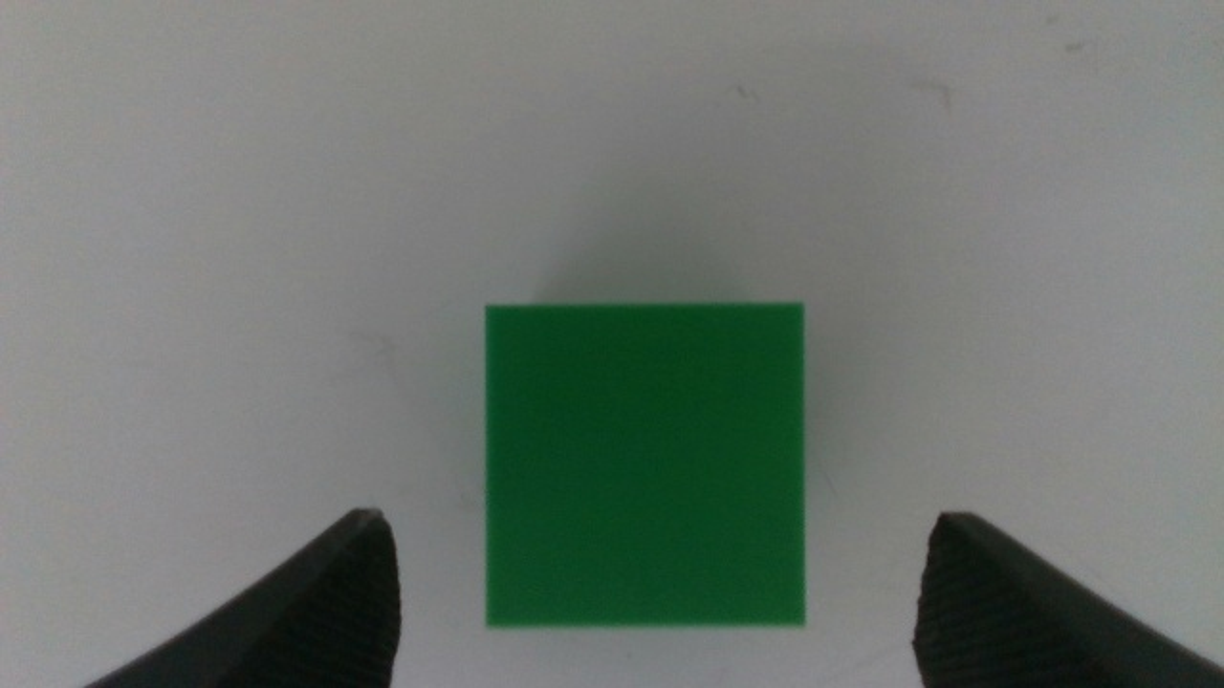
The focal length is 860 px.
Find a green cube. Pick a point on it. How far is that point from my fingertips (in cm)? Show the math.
Where the fingertips would meet: pixel (661, 574), depth ≈ 11.9 cm
Green cube: pixel (643, 394), depth ≈ 13.8 cm
Forward = object depth − fingertip depth = 13.8 − 11.9 = 1.9 cm
Right of the fingertips ≈ -0.2 cm
Down from the fingertips ≈ -2.3 cm
Straight-line distance = √(forward² + right² + down²) = √(1.9² + (-0.2)² + (-2.3)²) = 3.0 cm
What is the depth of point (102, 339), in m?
0.181
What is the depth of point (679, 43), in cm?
18.0
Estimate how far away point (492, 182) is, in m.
0.180
